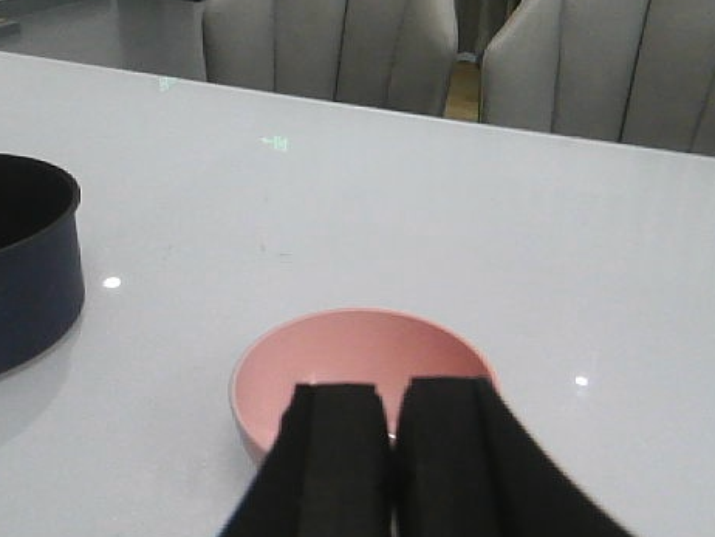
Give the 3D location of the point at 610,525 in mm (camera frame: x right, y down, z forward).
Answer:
(26, 26, 80)

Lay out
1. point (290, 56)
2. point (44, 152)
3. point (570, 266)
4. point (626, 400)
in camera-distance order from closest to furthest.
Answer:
point (626, 400), point (570, 266), point (44, 152), point (290, 56)

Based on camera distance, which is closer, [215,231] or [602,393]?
[602,393]

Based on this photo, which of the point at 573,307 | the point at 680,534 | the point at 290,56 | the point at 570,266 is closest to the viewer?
the point at 680,534

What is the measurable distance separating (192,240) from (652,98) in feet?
2.988

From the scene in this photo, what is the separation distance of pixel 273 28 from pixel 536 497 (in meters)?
1.416

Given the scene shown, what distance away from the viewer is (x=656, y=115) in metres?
1.245

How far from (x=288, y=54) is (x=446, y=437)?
140.7 cm

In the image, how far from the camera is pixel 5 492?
39.5 centimetres

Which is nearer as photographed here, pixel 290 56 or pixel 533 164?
pixel 533 164

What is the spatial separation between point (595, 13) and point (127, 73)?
2.458ft

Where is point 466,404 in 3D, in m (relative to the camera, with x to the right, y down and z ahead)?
(0.015, 0.018, 0.104)

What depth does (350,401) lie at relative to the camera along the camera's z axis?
0.341ft

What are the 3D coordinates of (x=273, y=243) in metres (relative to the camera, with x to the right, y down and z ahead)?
(-0.070, -0.021, 0.633)

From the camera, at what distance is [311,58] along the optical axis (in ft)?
4.699

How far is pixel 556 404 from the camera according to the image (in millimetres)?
472

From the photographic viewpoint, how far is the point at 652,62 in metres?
1.234

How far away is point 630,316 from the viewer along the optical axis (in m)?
0.564

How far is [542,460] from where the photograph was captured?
0.091 m

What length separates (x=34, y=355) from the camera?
485mm

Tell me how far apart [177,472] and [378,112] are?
62.9cm

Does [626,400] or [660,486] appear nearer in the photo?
[660,486]

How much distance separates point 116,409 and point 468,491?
0.400 metres
